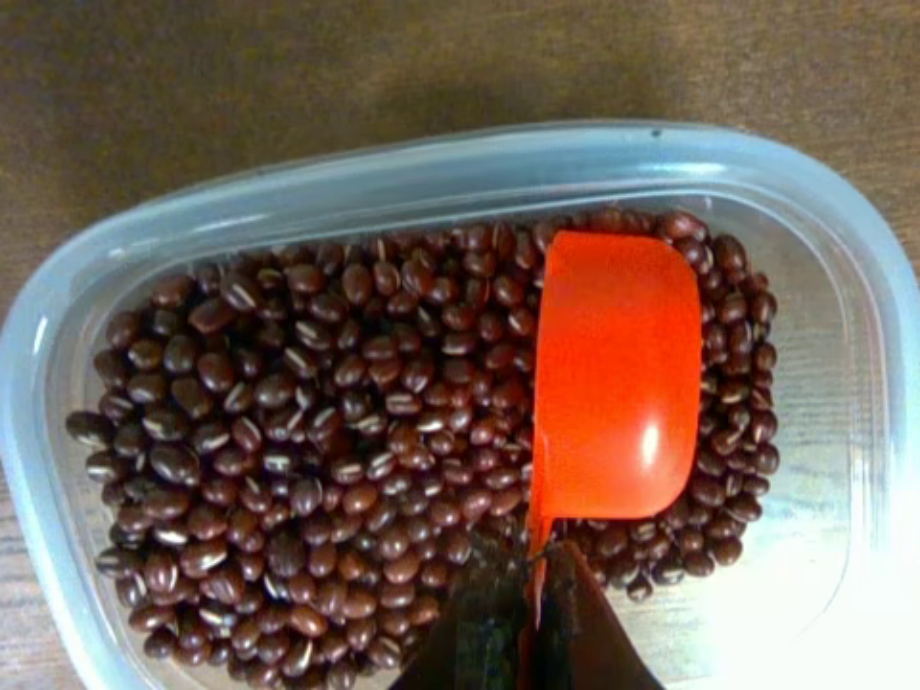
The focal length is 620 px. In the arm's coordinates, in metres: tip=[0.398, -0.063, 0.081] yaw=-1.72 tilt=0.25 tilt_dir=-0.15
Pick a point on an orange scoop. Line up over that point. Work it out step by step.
Orange scoop: pixel (618, 347)
Spot straight below the gripper: (538, 511)
Offset right in the image ≈ 0.014 m
Offset up in the image ≈ 0.032 m
Image right, in the arm's axes = (cos(yaw), sin(yaw)) = (cos(-1.72), sin(-1.72)) = (-0.149, -0.989)
Image up, in the arm's axes = (-sin(yaw), cos(yaw)) = (0.989, -0.149)
Move = offset right × image right + offset up × image up = 0.014 × (-0.149, -0.989) + 0.032 × (0.989, -0.149) = (0.030, -0.019) m
Goal = tip + move = (0.398, -0.063) + (0.030, -0.019) = (0.428, -0.082) m
Distance to move = √(0.030² + (-0.019)²) = 0.036 m
Lined up to begin with (within 0.02 m)? 0.036 ≥ 0.02, so no
